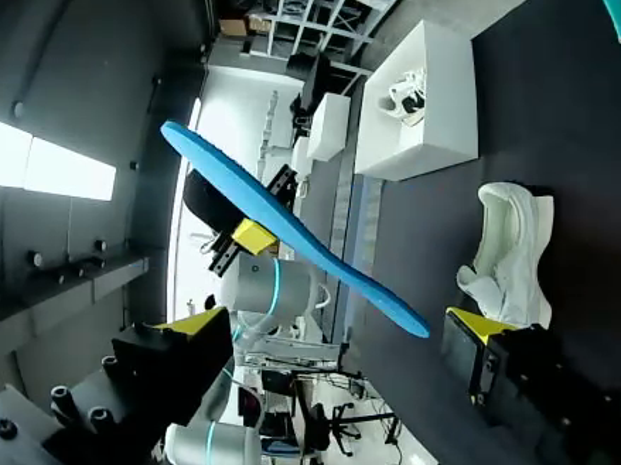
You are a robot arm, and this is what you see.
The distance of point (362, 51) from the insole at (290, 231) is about 473.0 cm.
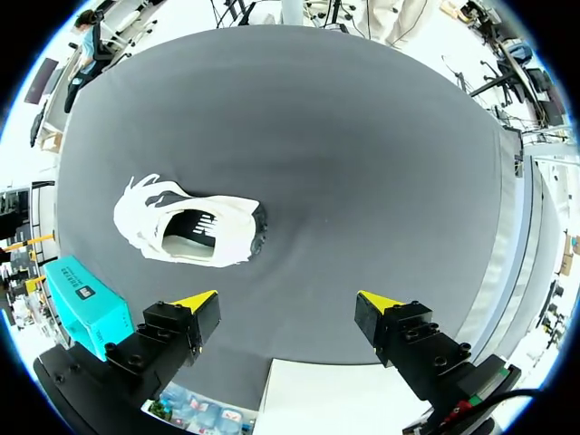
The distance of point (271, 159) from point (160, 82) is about 32.2 cm.
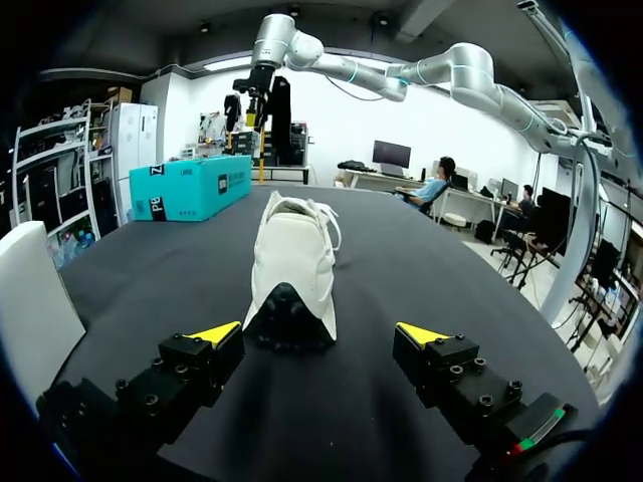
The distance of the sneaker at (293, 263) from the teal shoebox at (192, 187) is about 43.4 cm.
